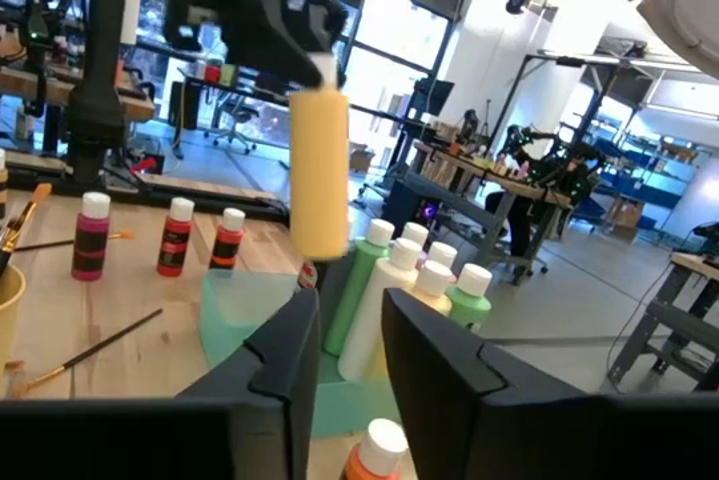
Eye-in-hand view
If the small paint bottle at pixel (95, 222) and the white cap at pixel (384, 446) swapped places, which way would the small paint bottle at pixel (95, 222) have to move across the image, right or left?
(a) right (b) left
a

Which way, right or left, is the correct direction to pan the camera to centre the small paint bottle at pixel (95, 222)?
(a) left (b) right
a

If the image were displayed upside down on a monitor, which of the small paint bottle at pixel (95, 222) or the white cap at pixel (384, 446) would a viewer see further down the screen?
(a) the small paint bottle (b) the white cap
a

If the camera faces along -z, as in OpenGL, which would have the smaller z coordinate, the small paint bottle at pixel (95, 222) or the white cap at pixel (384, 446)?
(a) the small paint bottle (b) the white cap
a

